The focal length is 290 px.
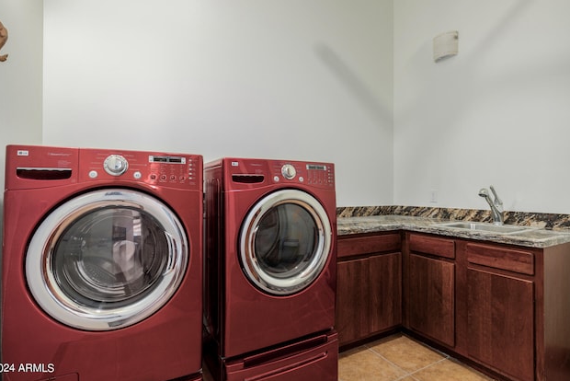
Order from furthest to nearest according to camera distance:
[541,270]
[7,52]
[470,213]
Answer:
[470,213], [541,270], [7,52]

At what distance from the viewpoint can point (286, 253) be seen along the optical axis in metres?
1.55

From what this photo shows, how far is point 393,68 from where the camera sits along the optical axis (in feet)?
10.0

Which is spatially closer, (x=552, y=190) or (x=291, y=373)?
(x=291, y=373)

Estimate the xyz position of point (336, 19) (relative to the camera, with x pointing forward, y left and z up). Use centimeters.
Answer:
(268, -47, 158)

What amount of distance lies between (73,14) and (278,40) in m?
1.38

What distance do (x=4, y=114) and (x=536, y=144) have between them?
3.06 m

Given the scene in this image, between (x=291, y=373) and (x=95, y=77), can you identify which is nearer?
(x=291, y=373)

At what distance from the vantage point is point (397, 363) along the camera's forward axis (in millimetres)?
1912

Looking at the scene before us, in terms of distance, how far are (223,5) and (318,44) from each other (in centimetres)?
87

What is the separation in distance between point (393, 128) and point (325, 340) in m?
2.27

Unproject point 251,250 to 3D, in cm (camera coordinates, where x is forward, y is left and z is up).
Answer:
(137, 16, -28)

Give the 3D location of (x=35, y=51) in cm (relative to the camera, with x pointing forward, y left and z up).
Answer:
(156, 135, 75)

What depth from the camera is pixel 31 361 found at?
38.7 inches

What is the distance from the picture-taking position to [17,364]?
38.1 inches

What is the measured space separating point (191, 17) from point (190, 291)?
1.85 metres

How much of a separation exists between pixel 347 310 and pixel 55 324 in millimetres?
1609

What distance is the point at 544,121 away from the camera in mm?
1982

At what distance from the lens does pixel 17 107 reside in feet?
4.47

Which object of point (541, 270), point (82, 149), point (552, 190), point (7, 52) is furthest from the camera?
point (552, 190)

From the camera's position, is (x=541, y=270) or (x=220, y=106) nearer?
(x=541, y=270)

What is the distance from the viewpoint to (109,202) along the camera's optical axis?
42.7 inches

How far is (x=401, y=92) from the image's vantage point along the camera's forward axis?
2.98m
